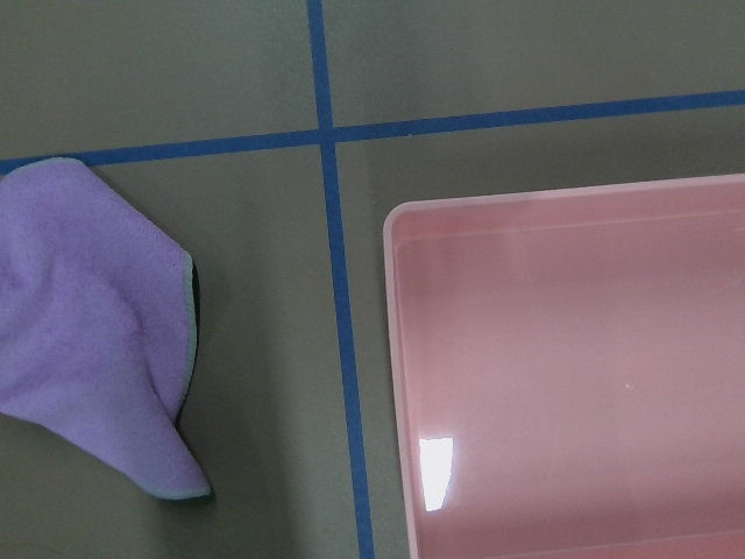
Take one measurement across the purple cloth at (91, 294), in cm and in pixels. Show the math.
True span ≈ 19.6 cm
Edges: (81, 163), (106, 463)
Apparent span = sqrt((106 - 81)^2 + (463 - 163)^2) = 301 px
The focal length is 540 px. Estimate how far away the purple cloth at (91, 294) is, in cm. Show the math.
Depth = focal length * true span / apparent span = 540 * 19.6 / 301 = 35.2 cm
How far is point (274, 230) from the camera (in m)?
0.369
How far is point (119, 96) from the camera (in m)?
0.368
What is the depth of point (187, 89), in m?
0.369
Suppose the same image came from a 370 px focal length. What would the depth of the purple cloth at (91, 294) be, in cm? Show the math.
Depth = focal length * true span / apparent span = 370 * 19.6 / 301 = 24.1 cm
